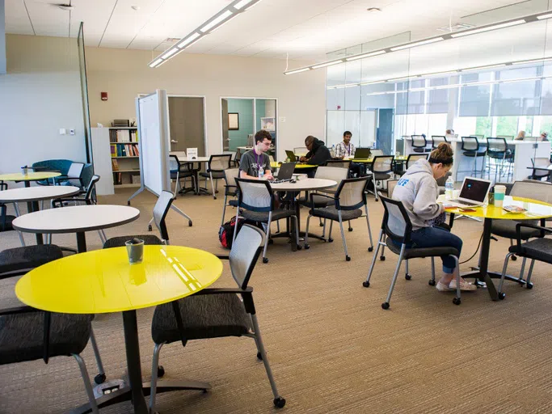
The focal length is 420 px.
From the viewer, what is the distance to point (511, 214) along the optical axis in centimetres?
328

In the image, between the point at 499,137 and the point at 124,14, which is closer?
the point at 124,14

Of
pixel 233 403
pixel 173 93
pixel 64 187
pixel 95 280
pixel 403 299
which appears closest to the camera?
pixel 95 280

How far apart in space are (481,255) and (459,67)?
965 centimetres

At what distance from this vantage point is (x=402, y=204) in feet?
10.3

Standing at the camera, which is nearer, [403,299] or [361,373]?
[361,373]

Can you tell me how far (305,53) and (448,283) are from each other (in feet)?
28.5

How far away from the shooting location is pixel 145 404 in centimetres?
205

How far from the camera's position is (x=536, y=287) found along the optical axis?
375 cm

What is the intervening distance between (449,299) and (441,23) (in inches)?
244

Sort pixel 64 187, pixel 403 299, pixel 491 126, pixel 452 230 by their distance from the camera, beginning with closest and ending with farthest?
pixel 403 299
pixel 64 187
pixel 452 230
pixel 491 126

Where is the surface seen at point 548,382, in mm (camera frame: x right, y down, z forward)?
(1537, 987, 2368)

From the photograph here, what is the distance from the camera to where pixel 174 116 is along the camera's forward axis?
10.8 meters

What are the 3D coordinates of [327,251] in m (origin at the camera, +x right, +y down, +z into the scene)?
(0.59, 0.51, 4.85)

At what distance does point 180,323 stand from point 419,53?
1082 cm

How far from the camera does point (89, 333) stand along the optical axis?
6.63 feet

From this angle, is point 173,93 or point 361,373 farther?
point 173,93

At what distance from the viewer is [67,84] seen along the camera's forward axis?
8732mm

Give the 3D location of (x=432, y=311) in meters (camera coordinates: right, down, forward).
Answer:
(1.22, 0.81, 3.28)

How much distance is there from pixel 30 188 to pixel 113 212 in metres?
1.83

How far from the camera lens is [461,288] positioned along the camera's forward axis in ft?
12.0

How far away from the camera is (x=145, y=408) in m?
2.03

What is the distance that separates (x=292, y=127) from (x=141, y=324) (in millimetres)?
9667
